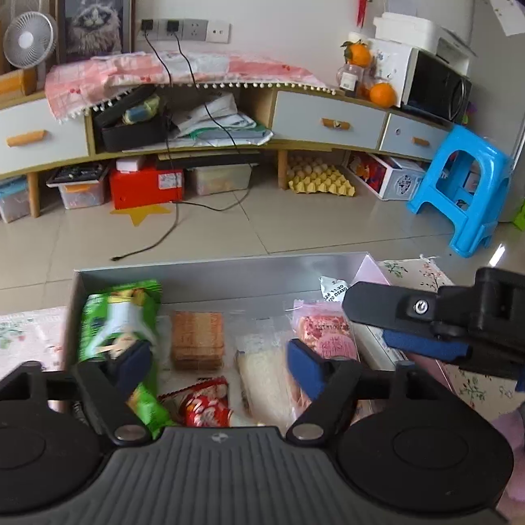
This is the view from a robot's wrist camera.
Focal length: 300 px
Sweeping your eyes across the image from right to left, which do you reach first, the red packet @ (206, 404) or the white sachet @ (332, 289)?
Answer: the white sachet
Taking image rows numbered from the bottom, is the row of the red packet @ (206, 404) minus the row of the green packet @ (120, 318) positive or negative?
Answer: negative
Using clock directions with 12 straight ahead, is the green packet @ (120, 318) nearer 9 o'clock or 3 o'clock for someone behind the camera facing the same way?
Answer: 9 o'clock
